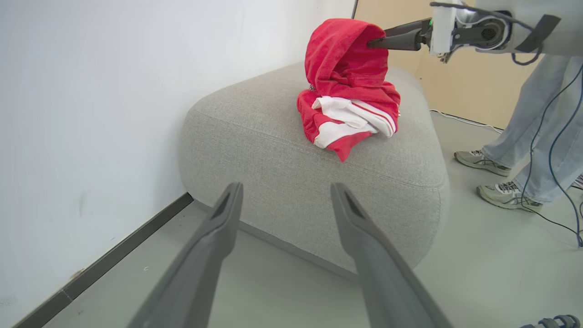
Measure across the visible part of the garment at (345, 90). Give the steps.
Real span ≈ 20.2 cm
Endpoints: (328, 19), (358, 141)
Apparent span = √((358 - 328)² + (141 - 19)²) = 126 px
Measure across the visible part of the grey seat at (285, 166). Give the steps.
Real span ≈ 51.1 cm
Endpoints: (180, 160), (446, 176)
Apparent span = √((446 - 180)² + (176 - 160)²) = 266 px
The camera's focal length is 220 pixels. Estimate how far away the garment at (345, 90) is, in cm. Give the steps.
Depth = focal length · real span / apparent span = 220 · 20.2 / 126 = 35.3 cm
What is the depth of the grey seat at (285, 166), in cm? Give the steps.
Depth = focal length · real span / apparent span = 220 · 51.1 / 266 = 42.3 cm
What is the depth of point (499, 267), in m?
0.60
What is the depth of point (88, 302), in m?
0.39
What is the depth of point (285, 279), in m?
0.50
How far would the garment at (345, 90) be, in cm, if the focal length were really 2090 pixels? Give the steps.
Depth = focal length · real span / apparent span = 2090 · 20.2 / 126 = 335.1 cm
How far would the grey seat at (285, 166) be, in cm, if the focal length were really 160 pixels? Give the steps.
Depth = focal length · real span / apparent span = 160 · 51.1 / 266 = 30.7 cm
